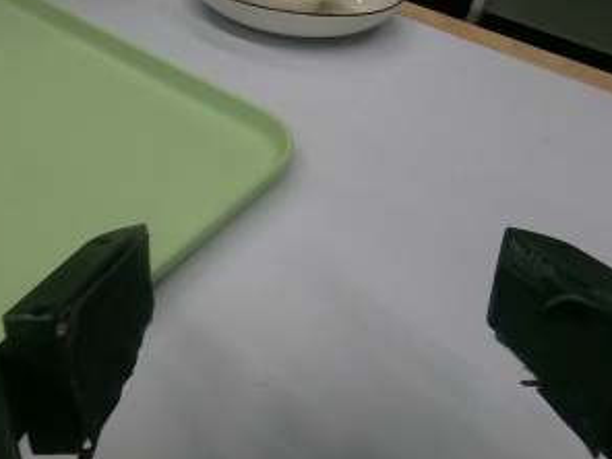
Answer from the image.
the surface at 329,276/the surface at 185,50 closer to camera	The surface at 329,276
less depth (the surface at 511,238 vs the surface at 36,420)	The surface at 36,420
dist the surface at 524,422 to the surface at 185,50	28.9 cm
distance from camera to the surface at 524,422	16.3 cm
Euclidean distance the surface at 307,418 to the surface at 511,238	9.6 cm
